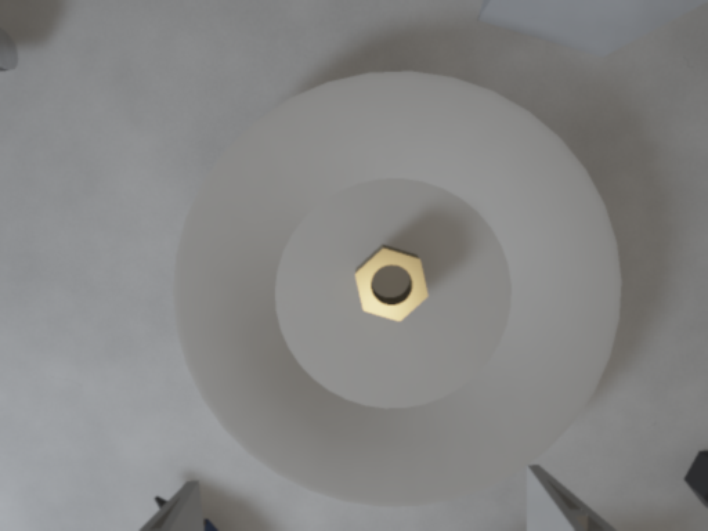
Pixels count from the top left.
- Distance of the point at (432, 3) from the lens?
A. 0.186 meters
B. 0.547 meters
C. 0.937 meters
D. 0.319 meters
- A
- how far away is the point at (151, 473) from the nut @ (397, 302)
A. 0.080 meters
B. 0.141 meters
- B
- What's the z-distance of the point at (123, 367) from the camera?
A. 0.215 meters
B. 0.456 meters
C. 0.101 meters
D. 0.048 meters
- A
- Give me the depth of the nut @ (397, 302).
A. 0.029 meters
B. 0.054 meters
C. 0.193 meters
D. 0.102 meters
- C
